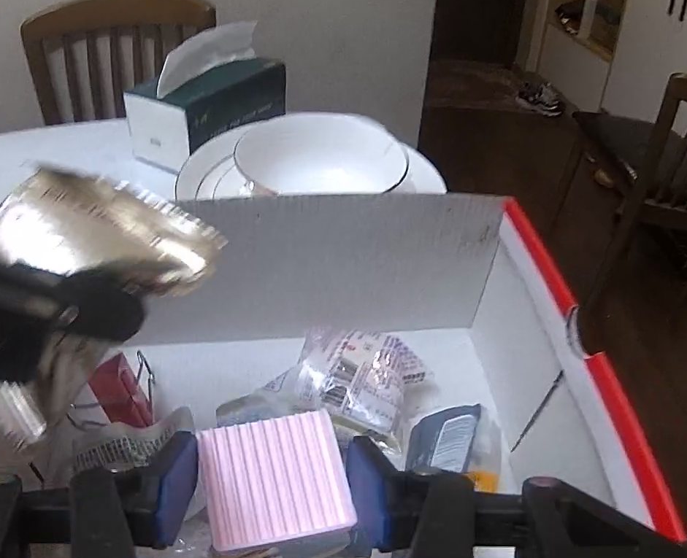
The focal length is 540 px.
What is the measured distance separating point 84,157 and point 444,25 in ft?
8.725

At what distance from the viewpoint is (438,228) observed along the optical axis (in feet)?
1.012

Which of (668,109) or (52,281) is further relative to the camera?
(668,109)

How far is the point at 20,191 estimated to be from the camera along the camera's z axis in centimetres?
16.2

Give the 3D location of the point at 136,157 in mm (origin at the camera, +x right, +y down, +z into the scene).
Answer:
(-204, -125, 509)

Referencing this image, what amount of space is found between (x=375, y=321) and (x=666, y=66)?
6.921 feet

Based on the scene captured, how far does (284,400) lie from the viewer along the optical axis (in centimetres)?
26.3

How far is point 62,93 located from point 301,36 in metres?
0.573

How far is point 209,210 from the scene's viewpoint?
0.910 feet

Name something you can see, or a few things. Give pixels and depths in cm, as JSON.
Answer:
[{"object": "pink ribbed block", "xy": [274, 481], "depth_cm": 13.6}, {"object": "red-rimmed cardboard box", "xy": [618, 403], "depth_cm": 20.1}]

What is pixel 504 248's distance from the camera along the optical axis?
0.311m

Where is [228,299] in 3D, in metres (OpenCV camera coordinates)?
(-0.068, 0.012, 0.319)

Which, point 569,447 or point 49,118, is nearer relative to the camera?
point 569,447

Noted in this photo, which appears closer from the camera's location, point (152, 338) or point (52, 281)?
point (52, 281)

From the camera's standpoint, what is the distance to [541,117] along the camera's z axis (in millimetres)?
2517

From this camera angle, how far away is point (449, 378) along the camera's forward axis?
336 millimetres

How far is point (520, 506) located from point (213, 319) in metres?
0.265

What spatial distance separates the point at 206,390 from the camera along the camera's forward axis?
1.025 feet
